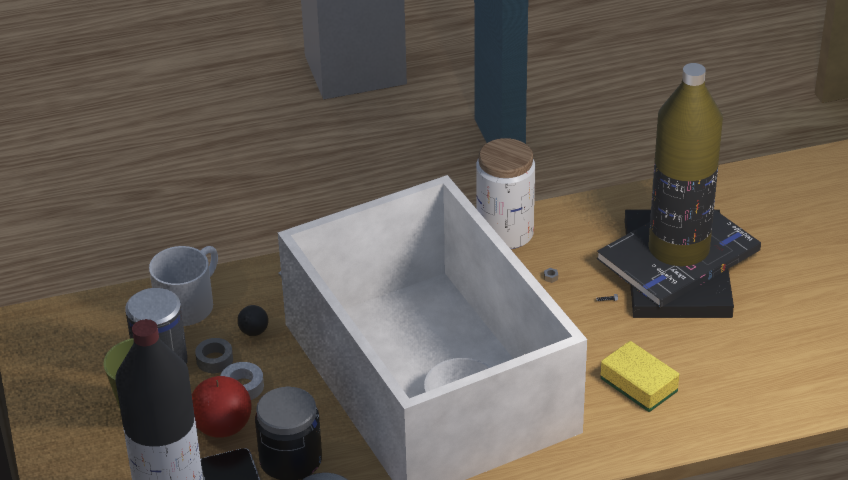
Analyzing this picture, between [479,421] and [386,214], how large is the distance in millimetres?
374

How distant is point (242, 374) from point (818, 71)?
2.159 m

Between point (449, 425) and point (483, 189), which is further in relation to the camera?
point (483, 189)

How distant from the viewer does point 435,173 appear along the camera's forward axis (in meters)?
4.308

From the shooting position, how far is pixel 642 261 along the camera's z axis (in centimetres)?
281.9

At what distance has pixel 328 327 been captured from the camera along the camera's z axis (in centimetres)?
260.4

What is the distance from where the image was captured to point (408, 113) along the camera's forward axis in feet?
14.683

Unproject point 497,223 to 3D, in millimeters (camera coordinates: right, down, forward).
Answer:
(106, -24, 2865)

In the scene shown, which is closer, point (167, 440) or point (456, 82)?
point (167, 440)

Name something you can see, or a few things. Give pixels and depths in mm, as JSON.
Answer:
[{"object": "sponge", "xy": [639, 376], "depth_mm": 2648}]

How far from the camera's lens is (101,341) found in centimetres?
277.1

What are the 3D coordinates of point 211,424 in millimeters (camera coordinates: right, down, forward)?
(-277, 241, 2580)

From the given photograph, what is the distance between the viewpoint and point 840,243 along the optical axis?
290.0 centimetres

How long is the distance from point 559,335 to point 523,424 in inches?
4.87

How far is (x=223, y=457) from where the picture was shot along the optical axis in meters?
2.586

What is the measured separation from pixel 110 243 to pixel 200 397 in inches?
63.74

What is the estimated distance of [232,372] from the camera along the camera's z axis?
2.692 metres

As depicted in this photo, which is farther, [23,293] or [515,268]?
[23,293]
